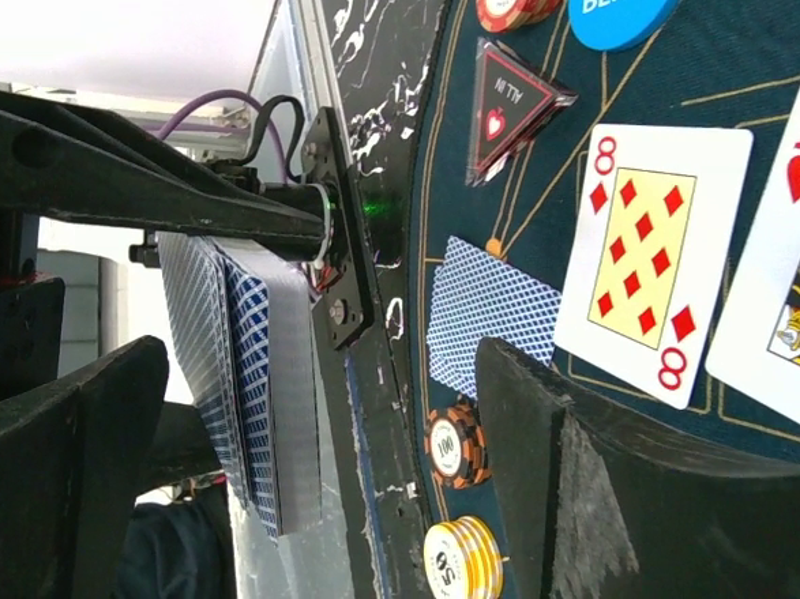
Q1. Need to know how long the playing card at [663, 170] is before moving on. Use centimetres. A rough figure will do.
A1. 9

